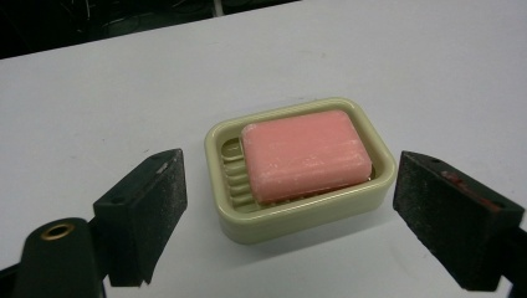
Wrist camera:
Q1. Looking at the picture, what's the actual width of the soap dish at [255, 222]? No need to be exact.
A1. 0.12 m

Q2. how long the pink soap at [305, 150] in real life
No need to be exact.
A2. 0.07 m

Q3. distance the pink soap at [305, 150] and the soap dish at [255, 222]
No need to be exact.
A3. 0.05 m

